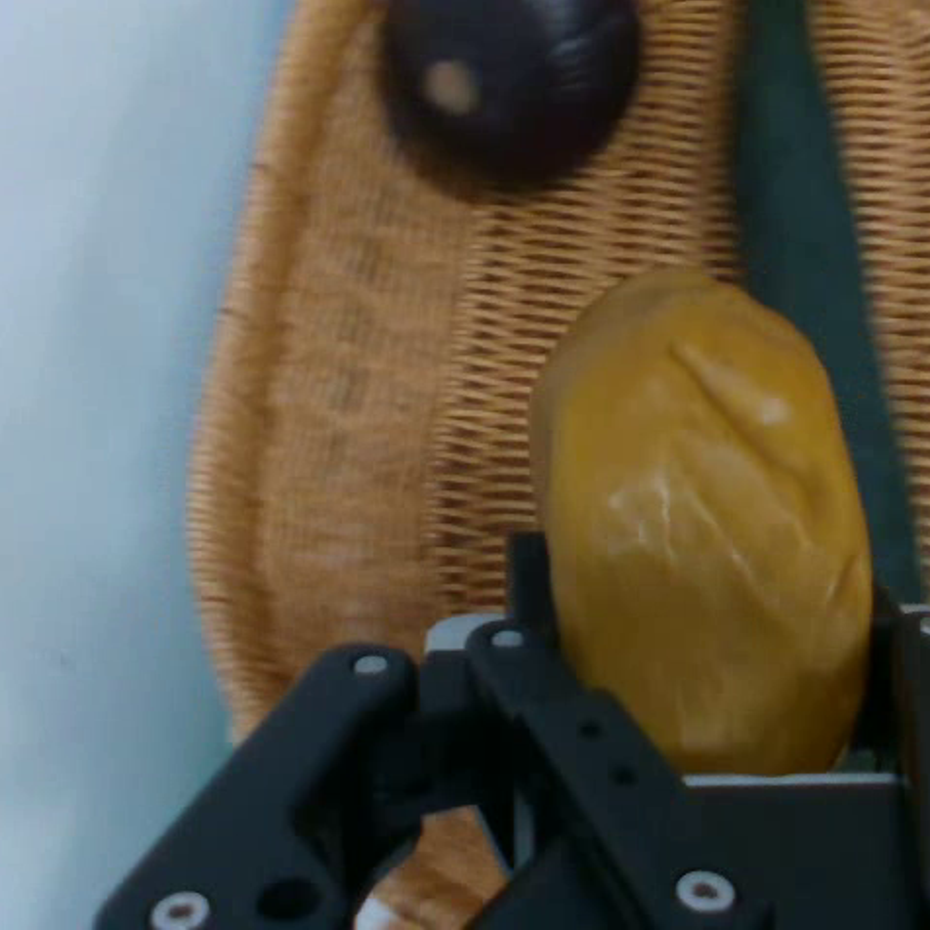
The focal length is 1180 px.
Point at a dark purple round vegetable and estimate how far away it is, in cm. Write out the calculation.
Location: (507, 73)
Edges: (381, 92), (632, 92)
Size in the image = 632 − 381 = 251 px
Real size ≈ 7.7 cm
Distance from the camera = focal length × real size ÷ size in the image = 1180 × 7.7 ÷ 251 = 36.2 cm
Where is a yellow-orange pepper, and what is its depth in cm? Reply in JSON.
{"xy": [708, 520], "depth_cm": 15.1}
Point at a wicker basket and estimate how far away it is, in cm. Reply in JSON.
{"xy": [368, 401], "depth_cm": 36.9}
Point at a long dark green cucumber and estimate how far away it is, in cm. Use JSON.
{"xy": [807, 208], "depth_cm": 33.0}
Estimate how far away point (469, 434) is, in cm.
37.3
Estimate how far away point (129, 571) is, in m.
0.482
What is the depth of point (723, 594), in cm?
15.0
